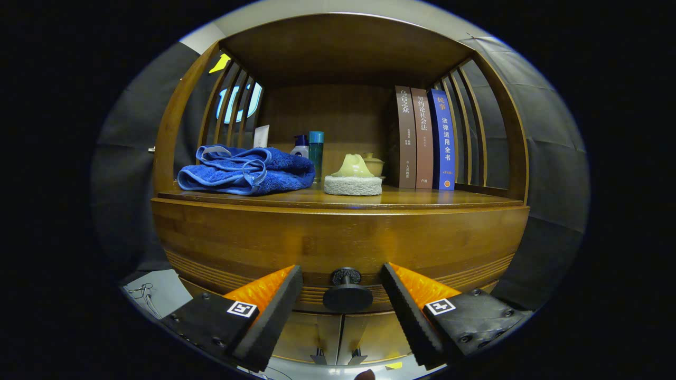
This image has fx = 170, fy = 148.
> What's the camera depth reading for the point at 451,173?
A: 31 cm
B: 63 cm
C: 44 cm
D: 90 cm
A
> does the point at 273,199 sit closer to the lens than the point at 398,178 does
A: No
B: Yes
B
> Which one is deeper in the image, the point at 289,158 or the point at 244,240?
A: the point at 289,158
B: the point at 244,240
A
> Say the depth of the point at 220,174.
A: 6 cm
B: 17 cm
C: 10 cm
B
